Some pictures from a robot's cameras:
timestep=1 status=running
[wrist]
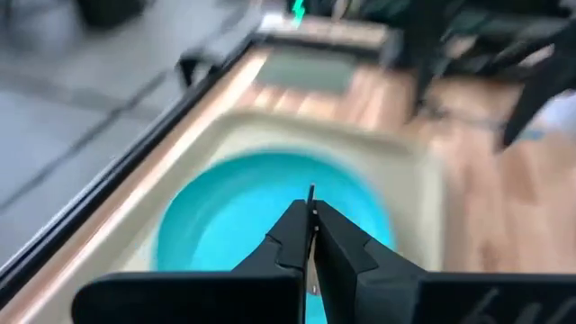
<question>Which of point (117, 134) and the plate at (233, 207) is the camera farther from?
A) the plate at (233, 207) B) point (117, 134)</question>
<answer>B</answer>
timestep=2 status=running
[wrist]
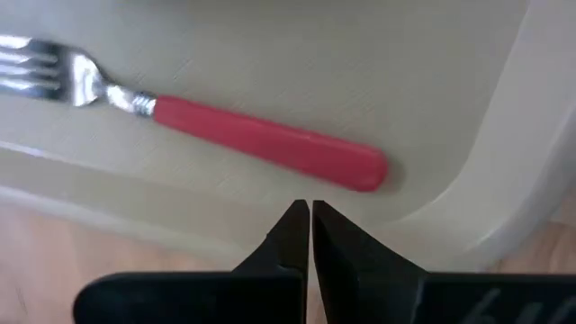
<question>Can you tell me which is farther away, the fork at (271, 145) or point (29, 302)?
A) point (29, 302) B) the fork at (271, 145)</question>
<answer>A</answer>
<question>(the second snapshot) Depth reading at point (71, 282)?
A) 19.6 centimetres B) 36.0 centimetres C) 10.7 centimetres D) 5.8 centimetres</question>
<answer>A</answer>
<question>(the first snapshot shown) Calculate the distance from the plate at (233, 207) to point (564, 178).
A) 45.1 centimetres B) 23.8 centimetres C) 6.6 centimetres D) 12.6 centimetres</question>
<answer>A</answer>
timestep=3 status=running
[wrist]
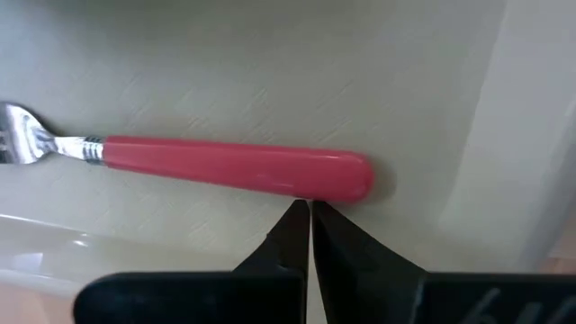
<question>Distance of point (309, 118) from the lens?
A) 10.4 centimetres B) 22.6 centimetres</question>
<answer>A</answer>
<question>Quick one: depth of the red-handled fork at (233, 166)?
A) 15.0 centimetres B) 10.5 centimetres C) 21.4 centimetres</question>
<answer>B</answer>
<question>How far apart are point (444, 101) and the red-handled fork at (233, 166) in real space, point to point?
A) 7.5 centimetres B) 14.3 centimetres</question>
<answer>A</answer>
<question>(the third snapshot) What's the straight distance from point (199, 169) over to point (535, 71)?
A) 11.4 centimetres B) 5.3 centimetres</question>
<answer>A</answer>
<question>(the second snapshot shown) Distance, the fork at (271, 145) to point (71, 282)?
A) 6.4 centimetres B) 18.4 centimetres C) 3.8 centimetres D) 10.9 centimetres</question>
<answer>B</answer>
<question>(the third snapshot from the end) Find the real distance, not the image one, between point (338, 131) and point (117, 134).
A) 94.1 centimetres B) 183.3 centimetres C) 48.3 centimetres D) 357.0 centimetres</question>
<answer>B</answer>
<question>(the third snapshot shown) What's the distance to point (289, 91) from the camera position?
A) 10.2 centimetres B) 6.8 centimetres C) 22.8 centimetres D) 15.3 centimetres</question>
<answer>A</answer>
